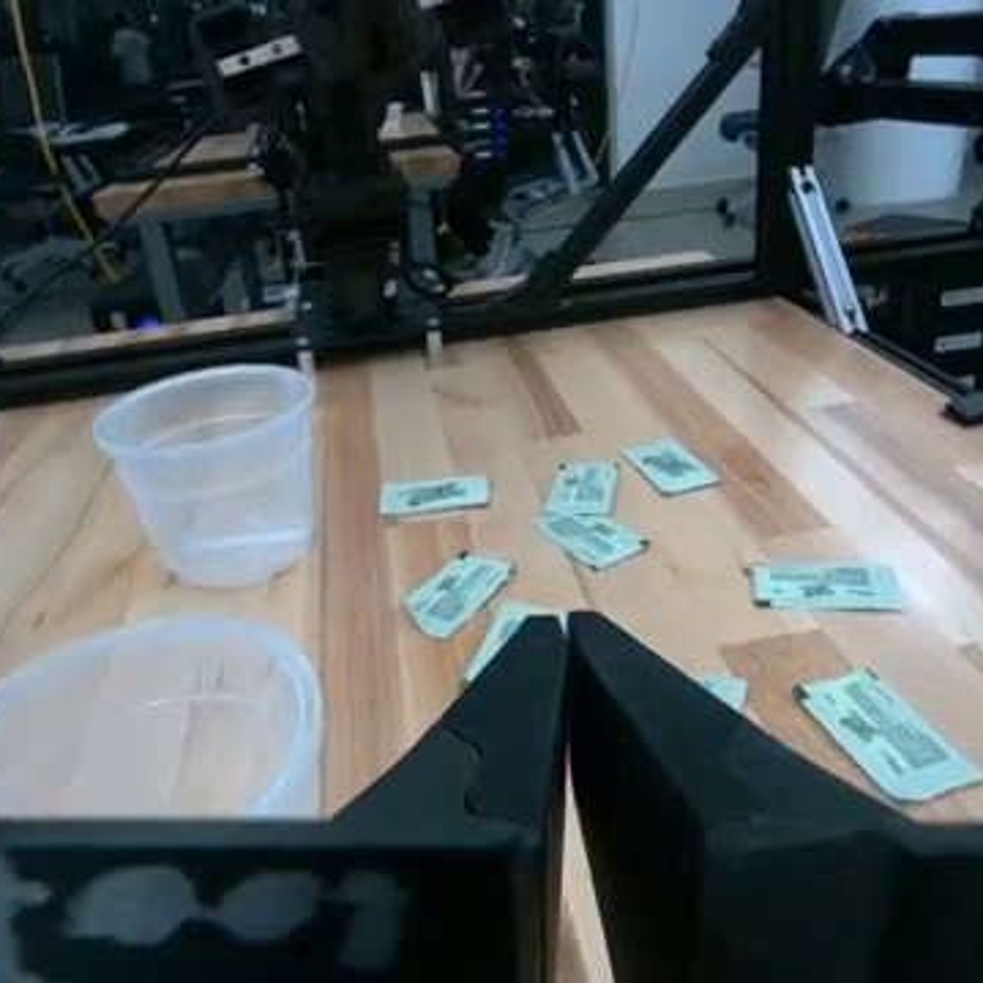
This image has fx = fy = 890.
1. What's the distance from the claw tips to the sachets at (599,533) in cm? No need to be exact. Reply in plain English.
roughly 35 cm
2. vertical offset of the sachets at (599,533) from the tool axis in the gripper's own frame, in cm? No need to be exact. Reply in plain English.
You'd move 12 cm down.
